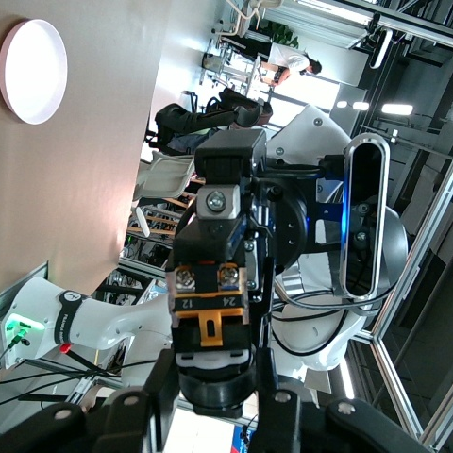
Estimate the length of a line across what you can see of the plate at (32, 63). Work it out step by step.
Physical size ≈ 17.8 cm
Edges: (32, 20), (32, 124)
Apparent size = 124 - 20 = 104 px
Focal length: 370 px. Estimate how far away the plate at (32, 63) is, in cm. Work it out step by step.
Distance from the camera = focal length * physical size / apparent size = 370 * 17.8 / 104 = 63.3 cm
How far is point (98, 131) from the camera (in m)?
1.017
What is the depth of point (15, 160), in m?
0.701
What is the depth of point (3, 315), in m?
0.811
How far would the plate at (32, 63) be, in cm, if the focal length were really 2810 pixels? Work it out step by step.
Distance from the camera = focal length * physical size / apparent size = 2810 * 17.8 / 104 = 480.9 cm
